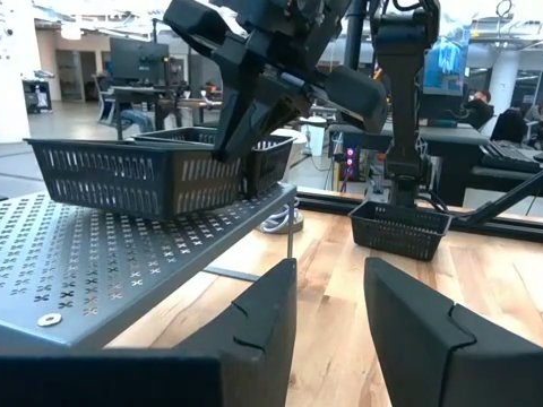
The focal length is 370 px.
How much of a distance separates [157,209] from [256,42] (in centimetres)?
14.1

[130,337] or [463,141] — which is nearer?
[130,337]

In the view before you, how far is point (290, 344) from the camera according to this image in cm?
8.6

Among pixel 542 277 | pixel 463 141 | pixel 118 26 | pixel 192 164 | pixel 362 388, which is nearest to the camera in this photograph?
pixel 192 164

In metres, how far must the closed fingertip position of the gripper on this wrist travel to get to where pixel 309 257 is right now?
0.474

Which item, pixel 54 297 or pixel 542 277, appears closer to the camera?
pixel 54 297

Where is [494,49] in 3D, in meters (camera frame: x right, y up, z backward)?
(2.302, 1.595, -3.598)

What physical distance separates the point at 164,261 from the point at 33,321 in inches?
3.24

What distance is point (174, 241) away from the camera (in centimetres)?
28.3

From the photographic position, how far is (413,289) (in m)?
0.080

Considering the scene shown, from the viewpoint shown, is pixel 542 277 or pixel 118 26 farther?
pixel 118 26

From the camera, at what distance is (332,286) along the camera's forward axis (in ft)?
1.608

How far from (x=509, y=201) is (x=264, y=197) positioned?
1.687 ft

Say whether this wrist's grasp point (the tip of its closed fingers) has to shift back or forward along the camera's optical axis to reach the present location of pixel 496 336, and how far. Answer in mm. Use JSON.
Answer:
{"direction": "back", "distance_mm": 49}

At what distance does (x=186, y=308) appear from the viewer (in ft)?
1.455

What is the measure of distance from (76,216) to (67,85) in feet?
17.344

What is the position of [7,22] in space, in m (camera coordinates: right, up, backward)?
(-2.814, 1.941, -4.132)

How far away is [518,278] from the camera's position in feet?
1.655

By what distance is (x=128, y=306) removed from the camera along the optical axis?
7.87 inches

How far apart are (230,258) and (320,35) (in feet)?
1.226

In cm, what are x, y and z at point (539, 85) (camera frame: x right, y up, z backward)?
(277.9, 123.2, -358.5)

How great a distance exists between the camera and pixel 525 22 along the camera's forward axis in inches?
137.65

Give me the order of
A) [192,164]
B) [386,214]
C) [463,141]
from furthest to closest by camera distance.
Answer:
[463,141], [386,214], [192,164]

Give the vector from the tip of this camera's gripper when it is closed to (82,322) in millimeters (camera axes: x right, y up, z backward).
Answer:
(-110, -37, -74)

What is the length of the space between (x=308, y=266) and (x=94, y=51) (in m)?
5.019

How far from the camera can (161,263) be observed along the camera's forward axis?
24.8cm

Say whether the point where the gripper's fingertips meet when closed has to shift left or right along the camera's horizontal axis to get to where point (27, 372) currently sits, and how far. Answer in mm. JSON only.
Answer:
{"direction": "left", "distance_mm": 42}
